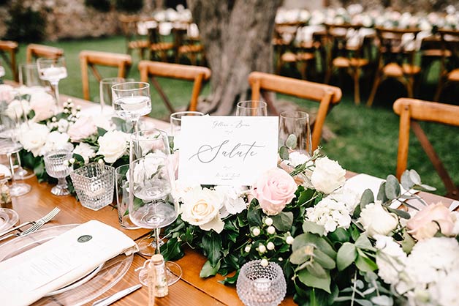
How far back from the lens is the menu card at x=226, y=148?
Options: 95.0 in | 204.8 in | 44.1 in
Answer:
44.1 in
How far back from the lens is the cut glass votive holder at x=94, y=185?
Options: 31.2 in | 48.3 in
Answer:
48.3 in
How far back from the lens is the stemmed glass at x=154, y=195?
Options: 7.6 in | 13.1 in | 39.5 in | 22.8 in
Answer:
39.5 in
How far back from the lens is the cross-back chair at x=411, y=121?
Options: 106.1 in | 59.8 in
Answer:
59.8 in
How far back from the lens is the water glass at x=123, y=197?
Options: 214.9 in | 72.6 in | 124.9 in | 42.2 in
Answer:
42.2 in
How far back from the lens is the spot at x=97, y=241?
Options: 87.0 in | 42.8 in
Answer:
42.8 in
